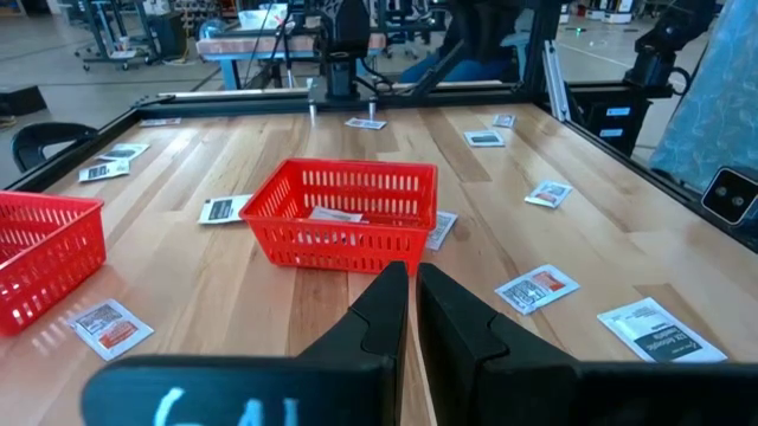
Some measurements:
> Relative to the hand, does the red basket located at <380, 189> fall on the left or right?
left
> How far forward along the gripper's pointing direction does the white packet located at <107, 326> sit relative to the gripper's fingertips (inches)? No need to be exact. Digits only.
5
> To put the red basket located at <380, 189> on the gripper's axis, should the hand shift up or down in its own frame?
down
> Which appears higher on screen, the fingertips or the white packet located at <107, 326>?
the fingertips
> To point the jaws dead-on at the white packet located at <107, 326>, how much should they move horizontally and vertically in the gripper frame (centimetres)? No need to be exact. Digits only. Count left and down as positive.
(21, 12)
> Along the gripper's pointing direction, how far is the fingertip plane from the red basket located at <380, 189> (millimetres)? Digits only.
281
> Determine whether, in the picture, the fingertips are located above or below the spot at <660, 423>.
above
